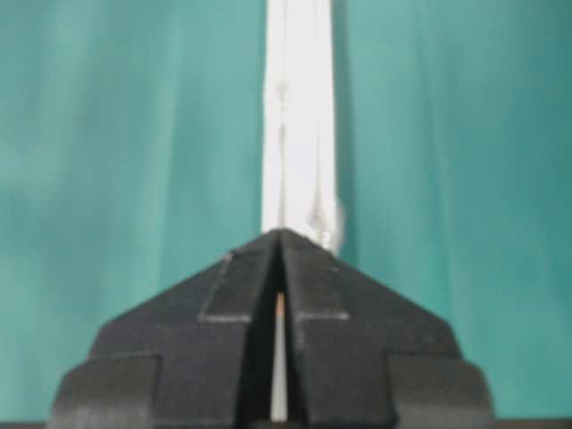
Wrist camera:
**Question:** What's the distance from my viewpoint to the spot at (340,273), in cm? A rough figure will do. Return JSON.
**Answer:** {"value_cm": 11}

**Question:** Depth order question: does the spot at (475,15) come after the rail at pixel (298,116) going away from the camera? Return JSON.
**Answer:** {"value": true}

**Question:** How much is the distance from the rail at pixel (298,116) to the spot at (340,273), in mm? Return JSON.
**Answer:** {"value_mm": 406}

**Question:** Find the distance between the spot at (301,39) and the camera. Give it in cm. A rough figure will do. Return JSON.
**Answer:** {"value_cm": 52}

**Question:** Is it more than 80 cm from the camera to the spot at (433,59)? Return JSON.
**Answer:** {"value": false}

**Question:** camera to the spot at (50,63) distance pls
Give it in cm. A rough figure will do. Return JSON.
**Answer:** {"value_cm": 54}

